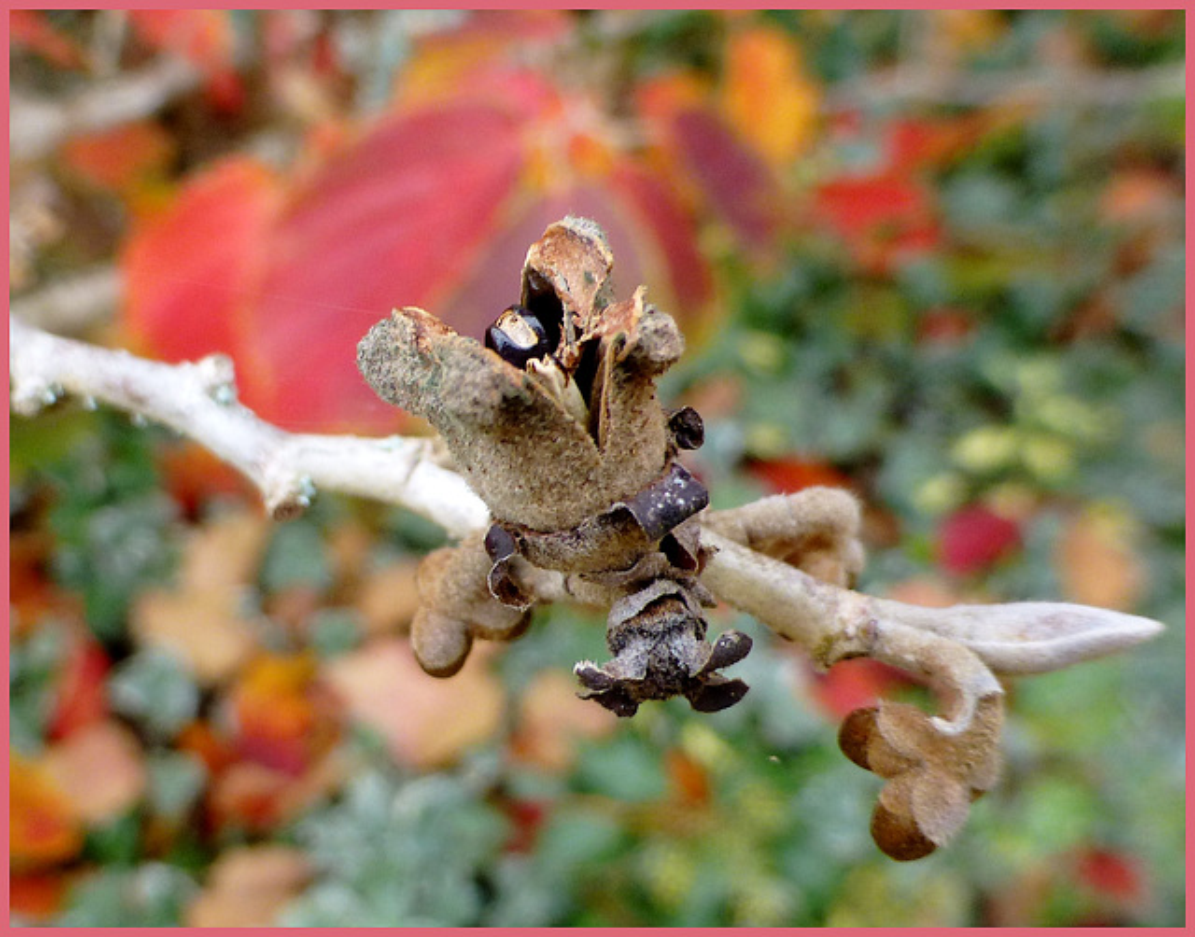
Please report the distance between the lens and the bare branch near (458,514). [centimeters]
About 8.1 cm.
In this picture, how far from the camera is the dried seed pod near (568,465)? [centimeters]
6.8 cm or so.
What's the camera depth reading for point (669,581)? [centimeters]
Depth: 7.2 cm.
What's the distance from my viewpoint to point (135,383)? [centimeters]
Maybe 9.0 cm.
Give me the direct distance from the bare branch near (458,514) to the dried seed pod near (568,465). [centimeters]
approx 1.4 cm
Tell me the distance from the camera to point (590,252). [centimeters]
Maybe 7.3 cm.
